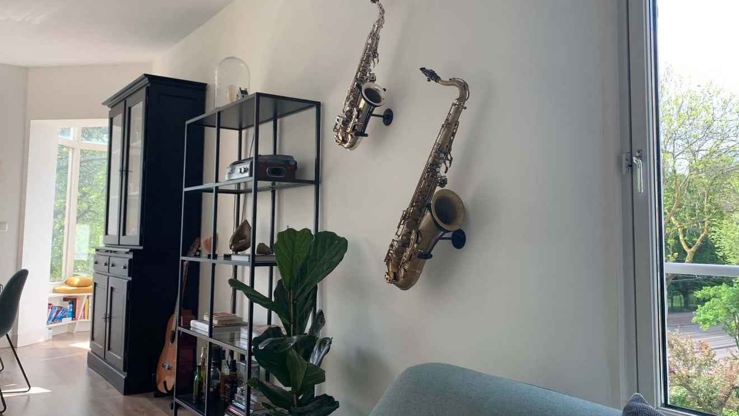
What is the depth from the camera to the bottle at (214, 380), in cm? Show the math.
Edge pixels: (215, 358), (213, 402)
Physical size parallel to the image plane ≈ 27.3 cm
Size in the image = √((215 − 213)² + (402 − 358)²) = 44 px
Focal length ≈ 590 px
Distance = focal length × physical size ÷ size in the image = 590 × 27.3 ÷ 44 = 366.1 cm
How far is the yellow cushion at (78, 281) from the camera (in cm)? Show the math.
Edge pixels: (64, 281), (92, 281)
Physical size parallel to the image plane ≈ 33.3 cm
Size in the image = 92 − 64 = 28 px
Distance = focal length × physical size ÷ size in the image = 590 × 33.3 ÷ 28 = 701.7 cm
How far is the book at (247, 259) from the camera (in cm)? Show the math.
Edge pixels: (223, 258), (274, 260)
Physical size parallel to the image plane ≈ 27.7 cm
Size in the image = √((274 − 223)² + (260 − 258)²) = 51 px
Distance = focal length × physical size ÷ size in the image = 590 × 27.7 ÷ 51 = 320.5 cm
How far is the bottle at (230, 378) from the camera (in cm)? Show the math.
Edge pixels: (231, 351), (231, 402)
Physical size parallel to the image plane ≈ 29.9 cm
Size in the image = 402 − 351 = 51 px
Distance = focal length × physical size ÷ size in the image = 590 × 29.9 ÷ 51 = 345.9 cm
